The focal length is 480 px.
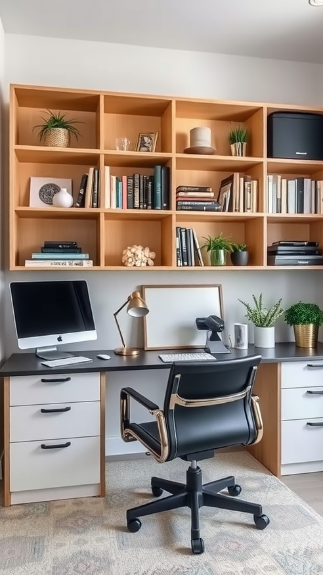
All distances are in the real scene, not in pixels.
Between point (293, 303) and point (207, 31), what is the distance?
1.89 meters

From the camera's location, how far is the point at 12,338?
3061mm

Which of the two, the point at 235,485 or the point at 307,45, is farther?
the point at 307,45

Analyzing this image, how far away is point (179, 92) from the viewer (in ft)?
10.5

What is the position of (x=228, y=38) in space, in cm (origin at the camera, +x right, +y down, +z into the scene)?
(43, -159, 302)

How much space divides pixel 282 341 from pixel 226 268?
779 mm

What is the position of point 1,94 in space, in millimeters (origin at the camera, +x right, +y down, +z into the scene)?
(-965, -1166, 2892)

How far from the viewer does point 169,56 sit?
10.5ft

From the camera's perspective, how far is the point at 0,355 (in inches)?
112

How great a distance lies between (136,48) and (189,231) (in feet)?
4.19

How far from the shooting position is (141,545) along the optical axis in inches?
84.3

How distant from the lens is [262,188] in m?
3.05

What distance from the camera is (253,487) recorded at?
269cm

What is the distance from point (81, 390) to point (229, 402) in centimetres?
84

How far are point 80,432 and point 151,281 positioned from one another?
110 cm

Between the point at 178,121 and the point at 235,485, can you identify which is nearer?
the point at 235,485

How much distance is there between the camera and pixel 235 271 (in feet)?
10.9

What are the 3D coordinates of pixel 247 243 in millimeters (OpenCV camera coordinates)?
(596, -304, 3281)

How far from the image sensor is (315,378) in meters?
2.87

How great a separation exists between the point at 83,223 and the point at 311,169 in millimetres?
1613

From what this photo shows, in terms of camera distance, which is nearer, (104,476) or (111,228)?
(104,476)
